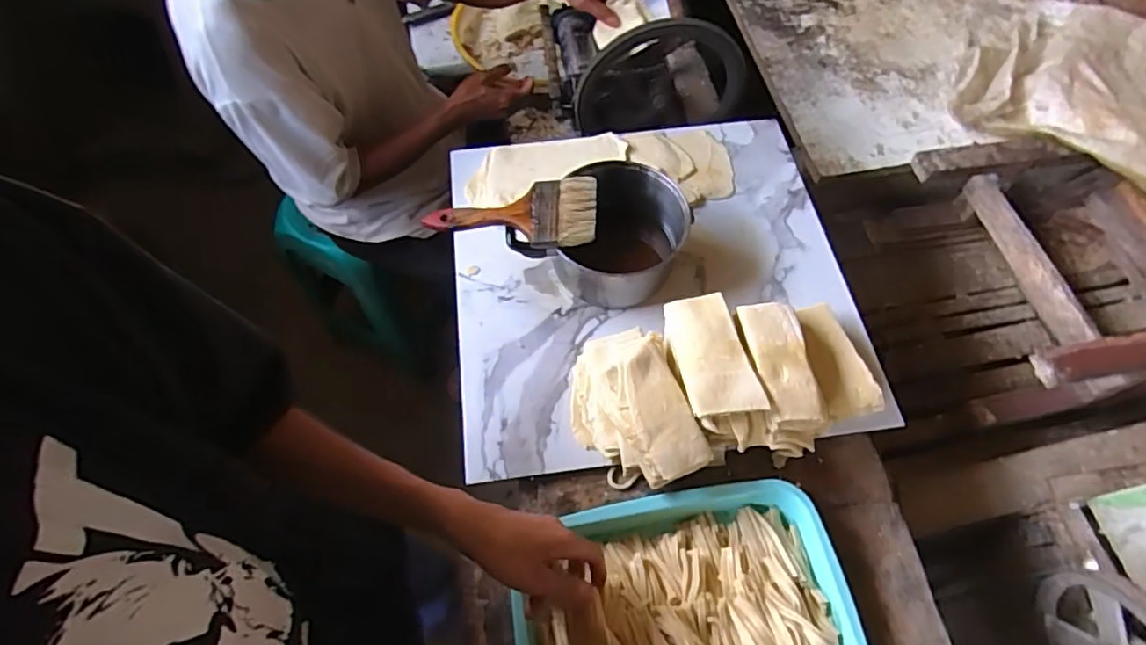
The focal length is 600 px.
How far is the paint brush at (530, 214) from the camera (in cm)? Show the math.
Edges: (423, 224), (596, 208)
True size across the view ≈ 20.1 cm
Size in the image = sqrt((596 - 423)^2 + (224 - 208)^2) = 174 px
Distance from the camera = focal length * true size / size in the image = 600 * 20.1 / 174 = 69.3 cm
